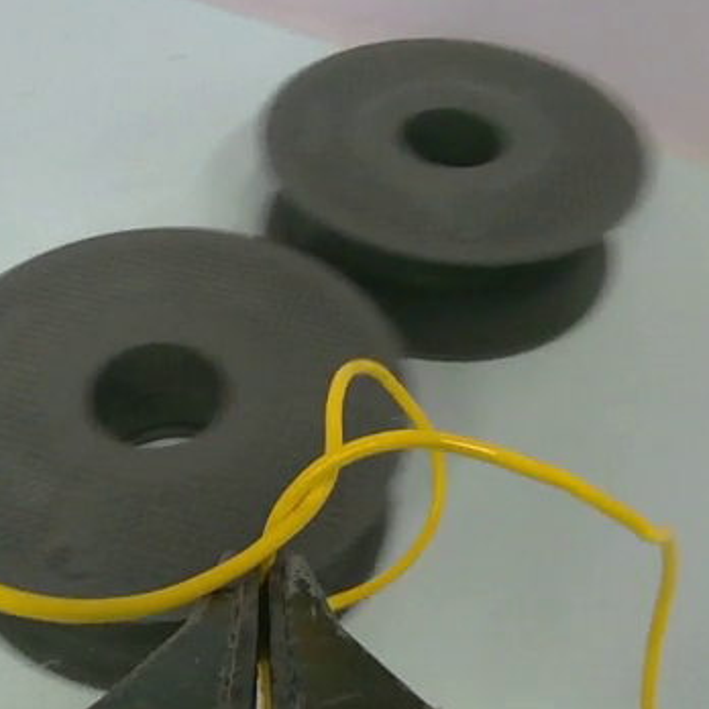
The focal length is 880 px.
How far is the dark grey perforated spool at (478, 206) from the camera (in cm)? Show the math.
Actual size ≈ 20.4 cm
Edges: (266, 122), (606, 258)
Size in the image = √((606 − 266)² + (258 − 122)²) = 366 px
Distance from the camera = focal length × actual size ÷ size in the image = 880 × 20.4 ÷ 366 = 49.0 cm
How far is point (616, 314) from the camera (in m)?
0.465
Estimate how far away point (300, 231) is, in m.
0.464
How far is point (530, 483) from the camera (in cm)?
39.8
